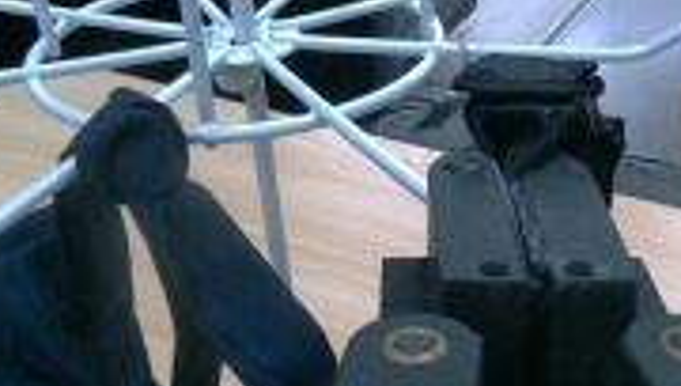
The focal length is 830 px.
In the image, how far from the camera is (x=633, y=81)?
187.9 centimetres

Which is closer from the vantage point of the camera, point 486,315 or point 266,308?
point 486,315

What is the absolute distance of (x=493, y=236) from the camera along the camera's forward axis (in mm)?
89

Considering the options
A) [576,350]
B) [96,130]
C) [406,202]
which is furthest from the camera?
[406,202]

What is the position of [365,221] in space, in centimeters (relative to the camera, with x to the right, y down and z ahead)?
(1.5, 1.6, 47.6)

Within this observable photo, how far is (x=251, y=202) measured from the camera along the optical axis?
49.8 centimetres

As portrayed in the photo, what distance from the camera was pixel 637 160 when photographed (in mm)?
1626

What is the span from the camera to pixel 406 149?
53.4 centimetres

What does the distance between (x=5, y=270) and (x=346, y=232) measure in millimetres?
289

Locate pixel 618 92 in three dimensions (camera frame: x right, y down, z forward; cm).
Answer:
(64.6, -23.3, 184.2)

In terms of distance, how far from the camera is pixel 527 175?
11.0cm

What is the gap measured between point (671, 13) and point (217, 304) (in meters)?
2.281

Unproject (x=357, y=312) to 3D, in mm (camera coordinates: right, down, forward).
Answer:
(10, 59, 414)

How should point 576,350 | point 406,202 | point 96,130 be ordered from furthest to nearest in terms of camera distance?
point 406,202
point 96,130
point 576,350

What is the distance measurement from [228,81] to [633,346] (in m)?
0.152

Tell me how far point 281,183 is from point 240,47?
0.308 meters

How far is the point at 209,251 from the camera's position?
15.1cm

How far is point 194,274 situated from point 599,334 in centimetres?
8.8

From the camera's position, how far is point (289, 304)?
152mm

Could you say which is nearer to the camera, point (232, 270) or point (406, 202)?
point (232, 270)

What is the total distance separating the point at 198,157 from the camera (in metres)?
0.543

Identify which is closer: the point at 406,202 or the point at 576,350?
the point at 576,350
